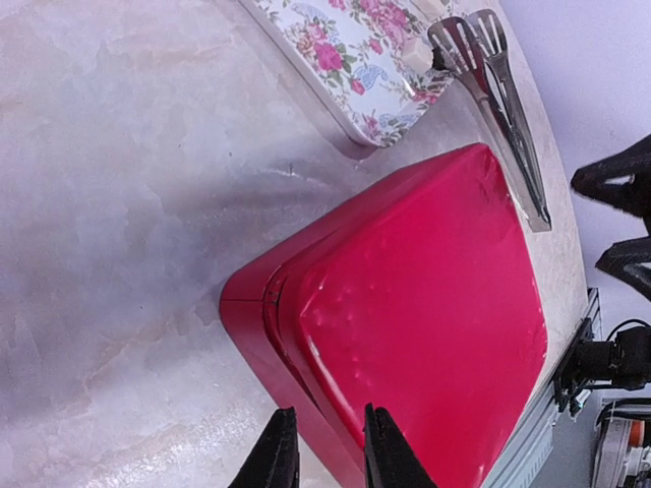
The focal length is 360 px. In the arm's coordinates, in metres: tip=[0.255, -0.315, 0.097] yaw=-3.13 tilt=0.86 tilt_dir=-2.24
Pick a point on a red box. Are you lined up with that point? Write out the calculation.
Red box: at (427, 325)
Where the gripper would land if lowered straight down: (225, 375)
Error right in the image ≈ 0.068 m
Error up in the image ≈ 0.023 m
Image right, in the arm's axes = (cos(yaw), sin(yaw)) = (cos(-3.13), sin(-3.13)) = (-1.000, -0.012)
Image up, in the arm's axes = (-sin(yaw), cos(yaw)) = (0.012, -1.000)
Move = error right × image right + error up × image up = 0.068 × (-1.000, -0.012) + 0.023 × (0.012, -1.000) = (-0.068, -0.024) m
New position = tip + move = (0.255, -0.315) + (-0.068, -0.024) = (0.187, -0.339) m
Distance to move = √((-0.068)² + (-0.024)²) = 0.072 m
Lined up (within 0.02 m)? 0.072 ≥ 0.02, so no
